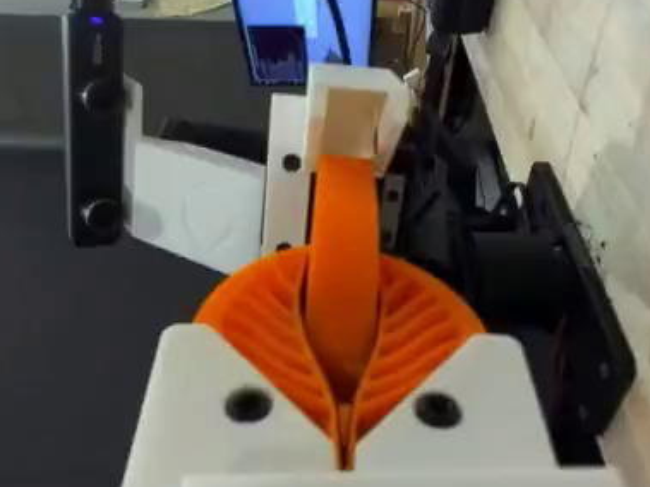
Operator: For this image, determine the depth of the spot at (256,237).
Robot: I'd estimate 300 mm.
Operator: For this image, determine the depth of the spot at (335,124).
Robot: I'd estimate 222 mm.
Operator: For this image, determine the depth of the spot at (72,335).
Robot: I'd estimate 2621 mm.
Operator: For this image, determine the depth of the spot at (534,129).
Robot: I'd estimate 517 mm.
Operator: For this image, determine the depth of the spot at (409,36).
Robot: I'd estimate 2163 mm.
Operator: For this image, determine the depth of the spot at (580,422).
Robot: I'd estimate 383 mm.
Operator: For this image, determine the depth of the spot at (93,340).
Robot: That's 2605 mm.
